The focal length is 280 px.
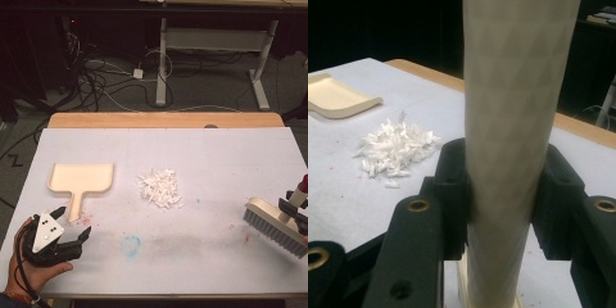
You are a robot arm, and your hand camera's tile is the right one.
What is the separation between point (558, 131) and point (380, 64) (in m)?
0.467

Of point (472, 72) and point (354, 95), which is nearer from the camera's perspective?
point (472, 72)

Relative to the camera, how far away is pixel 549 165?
0.278 feet

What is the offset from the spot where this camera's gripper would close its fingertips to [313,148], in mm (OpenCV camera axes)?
(-223, -15, 290)

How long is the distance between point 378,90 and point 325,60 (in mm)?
943

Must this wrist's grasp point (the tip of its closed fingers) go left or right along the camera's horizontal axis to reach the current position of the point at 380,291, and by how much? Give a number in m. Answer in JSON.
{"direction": "left", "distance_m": 0.028}

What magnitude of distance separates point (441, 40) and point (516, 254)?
1.765m

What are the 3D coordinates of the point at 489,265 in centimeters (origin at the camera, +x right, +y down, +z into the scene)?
(1.0, 4.0, 10.0)

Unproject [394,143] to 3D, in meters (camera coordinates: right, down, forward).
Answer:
(-0.099, -0.016, 0.419)

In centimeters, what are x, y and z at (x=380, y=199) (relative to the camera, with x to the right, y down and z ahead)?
(-9.4, 5.3, 32.8)

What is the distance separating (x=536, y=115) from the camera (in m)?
0.069

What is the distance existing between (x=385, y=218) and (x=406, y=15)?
1561mm

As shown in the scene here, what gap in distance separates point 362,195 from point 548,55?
31.0 cm

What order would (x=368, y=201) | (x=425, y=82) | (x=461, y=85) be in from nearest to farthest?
(x=368, y=201) < (x=425, y=82) < (x=461, y=85)

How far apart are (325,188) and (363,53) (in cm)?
132.1

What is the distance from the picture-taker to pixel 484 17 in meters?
0.057

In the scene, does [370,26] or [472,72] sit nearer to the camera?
[472,72]

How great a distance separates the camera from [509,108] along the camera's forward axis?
66 millimetres

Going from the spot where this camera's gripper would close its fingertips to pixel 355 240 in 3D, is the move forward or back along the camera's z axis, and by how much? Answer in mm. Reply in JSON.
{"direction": "forward", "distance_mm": 168}

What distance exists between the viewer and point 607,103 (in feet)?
5.035

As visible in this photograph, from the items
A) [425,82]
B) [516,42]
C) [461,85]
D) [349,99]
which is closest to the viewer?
[516,42]

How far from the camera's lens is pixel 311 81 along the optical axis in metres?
0.577

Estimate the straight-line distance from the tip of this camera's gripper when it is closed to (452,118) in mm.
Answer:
389

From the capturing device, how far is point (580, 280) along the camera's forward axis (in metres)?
0.070

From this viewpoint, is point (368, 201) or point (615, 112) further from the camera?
point (615, 112)

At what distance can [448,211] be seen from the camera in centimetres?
7.8

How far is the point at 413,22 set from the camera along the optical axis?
5.377 ft
